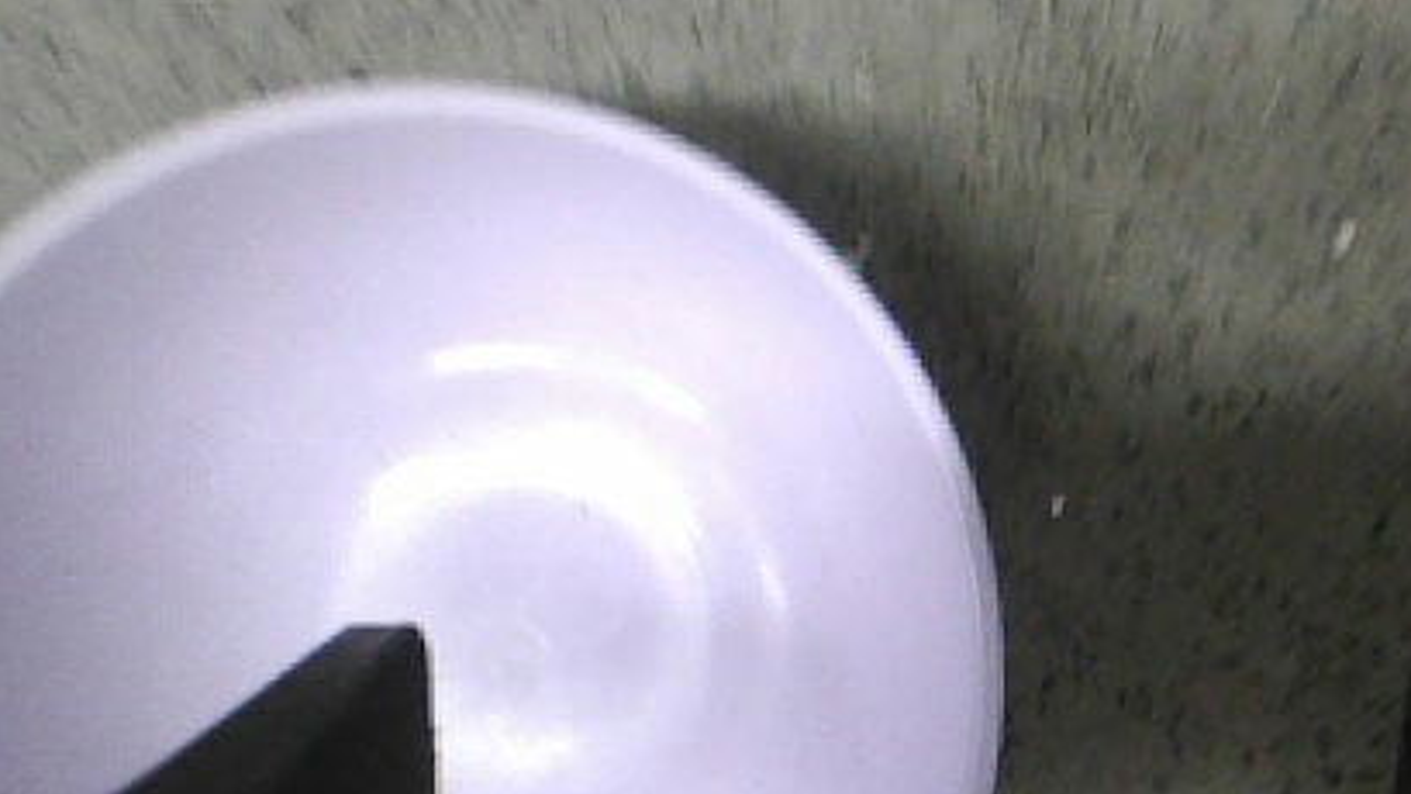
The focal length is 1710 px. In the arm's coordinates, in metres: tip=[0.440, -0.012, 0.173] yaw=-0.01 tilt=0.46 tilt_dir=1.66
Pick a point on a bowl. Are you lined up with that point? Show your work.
Bowl: pixel (467, 364)
Going straight down, the gripper lands at: (948, 655)
Error right in the picture ≈ -0.066 m
Error up in the picture ≈ 0.033 m
Picture right, in the arm's axes = (cos(yaw), sin(yaw)) = (cos(-0.01), sin(-0.01)) = (1.000, -0.010)
Picture up, in the arm's axes = (-sin(yaw), cos(yaw)) = (0.010, 1.000)
Move = error right × picture right + error up × picture up = -0.066 × (1.000, -0.010) + 0.033 × (0.010, 1.000) = (-0.066, 0.034) m
Target = tip + move = (0.440, -0.012) + (-0.066, 0.034) = (0.374, 0.022) m
Length of the move = √((-0.066)² + 0.034²) = 0.074 m
Lined up (within 0.02 m)? 0.074 ≥ 0.02, so no
